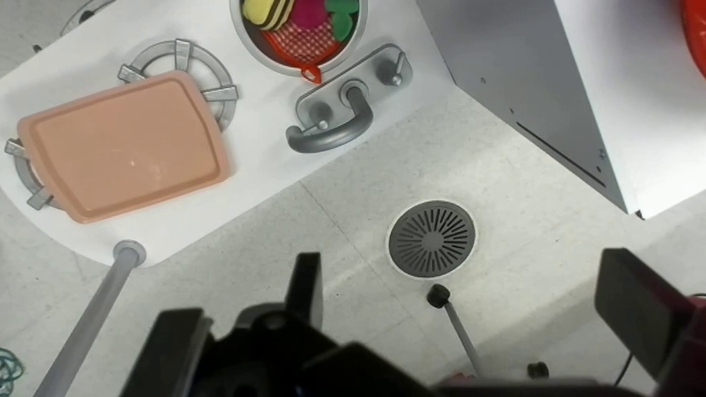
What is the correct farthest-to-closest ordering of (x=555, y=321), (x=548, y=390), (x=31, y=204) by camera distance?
(x=555, y=321)
(x=31, y=204)
(x=548, y=390)

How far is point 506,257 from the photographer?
4.225 ft

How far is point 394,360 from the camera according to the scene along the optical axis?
141.7 cm

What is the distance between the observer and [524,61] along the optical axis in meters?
0.37

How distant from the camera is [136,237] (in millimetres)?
714

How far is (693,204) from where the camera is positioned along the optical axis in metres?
1.26

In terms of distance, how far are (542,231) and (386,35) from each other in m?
0.81

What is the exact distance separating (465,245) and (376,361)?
1.20 m

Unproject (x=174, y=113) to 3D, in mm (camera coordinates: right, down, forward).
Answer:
(-216, -103, 630)

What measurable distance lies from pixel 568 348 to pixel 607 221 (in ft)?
1.35

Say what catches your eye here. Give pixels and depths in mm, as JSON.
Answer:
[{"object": "toy sink", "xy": [236, 18], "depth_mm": 616}, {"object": "pink tray", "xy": [125, 147], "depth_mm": 642}, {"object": "faucet", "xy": [337, 136], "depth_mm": 522}]

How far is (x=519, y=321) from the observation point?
4.515ft

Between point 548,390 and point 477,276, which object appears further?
point 477,276

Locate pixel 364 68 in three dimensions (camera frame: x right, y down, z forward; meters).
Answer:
(0.015, -0.163, 0.648)

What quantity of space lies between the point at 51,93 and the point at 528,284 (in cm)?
113.8

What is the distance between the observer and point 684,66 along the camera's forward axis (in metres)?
0.29

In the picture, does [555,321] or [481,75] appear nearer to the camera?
[481,75]

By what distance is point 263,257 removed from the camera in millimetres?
1255
